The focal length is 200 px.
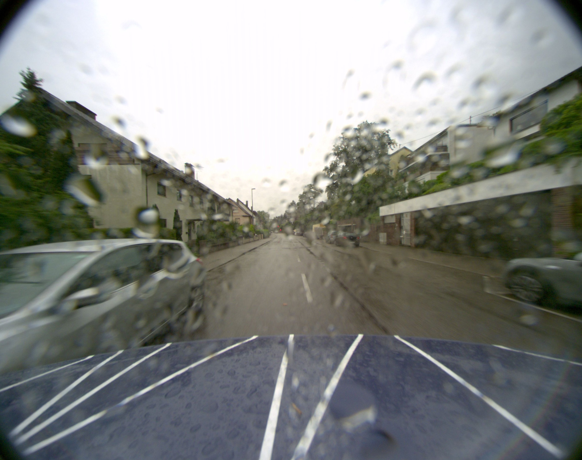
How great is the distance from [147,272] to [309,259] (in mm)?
8980

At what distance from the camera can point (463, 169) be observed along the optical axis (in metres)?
11.1

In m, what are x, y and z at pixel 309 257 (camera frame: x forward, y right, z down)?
(12.08, 1.05, 1.49)

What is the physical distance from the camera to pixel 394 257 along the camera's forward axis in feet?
39.5

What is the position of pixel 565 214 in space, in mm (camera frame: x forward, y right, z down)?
(6665, 8905, -565)

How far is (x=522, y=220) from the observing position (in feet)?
26.2

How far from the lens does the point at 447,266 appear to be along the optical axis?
9.01 metres

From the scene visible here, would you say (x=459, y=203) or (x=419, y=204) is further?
(x=419, y=204)

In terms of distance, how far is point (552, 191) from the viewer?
698 centimetres

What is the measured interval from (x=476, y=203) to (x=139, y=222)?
777 inches

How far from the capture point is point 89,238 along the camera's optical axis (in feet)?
21.4

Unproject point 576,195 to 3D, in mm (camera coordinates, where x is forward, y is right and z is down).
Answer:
(6507, 9038, -1185)

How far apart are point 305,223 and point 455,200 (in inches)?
2646

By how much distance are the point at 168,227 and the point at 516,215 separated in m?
21.5

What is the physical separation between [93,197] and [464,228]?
22578 mm

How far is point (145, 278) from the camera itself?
9.46ft

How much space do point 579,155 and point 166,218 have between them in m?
22.2

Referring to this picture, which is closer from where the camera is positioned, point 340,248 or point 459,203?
point 459,203

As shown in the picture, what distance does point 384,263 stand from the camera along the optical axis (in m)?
9.96

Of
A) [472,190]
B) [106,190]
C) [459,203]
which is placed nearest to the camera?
[472,190]

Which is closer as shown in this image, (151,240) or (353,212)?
(151,240)

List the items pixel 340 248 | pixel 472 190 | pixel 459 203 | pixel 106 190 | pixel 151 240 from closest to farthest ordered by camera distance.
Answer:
pixel 151 240 → pixel 472 190 → pixel 459 203 → pixel 106 190 → pixel 340 248

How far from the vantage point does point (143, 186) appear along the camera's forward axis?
14.1 meters
